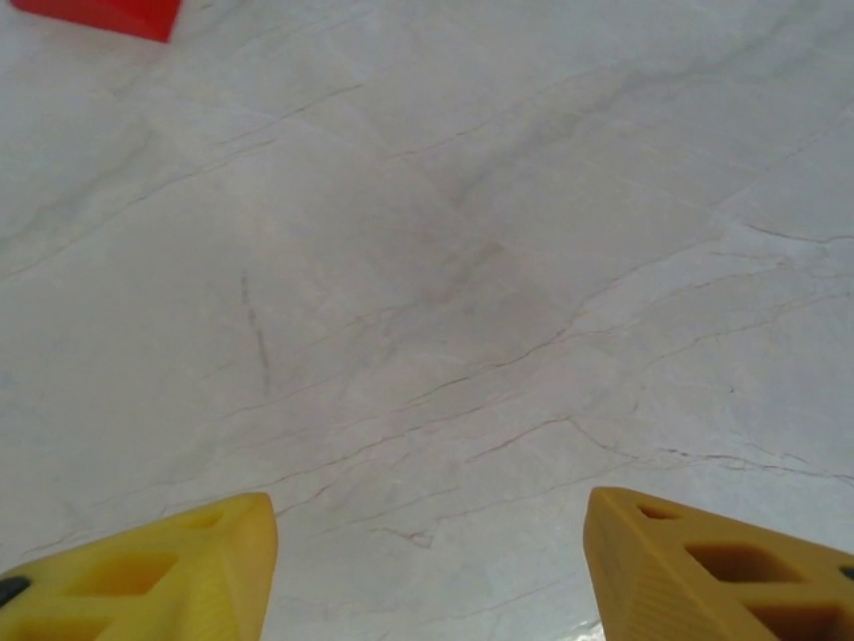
Does the small red block lie closer than 33cm to the tips of the claw? -> yes
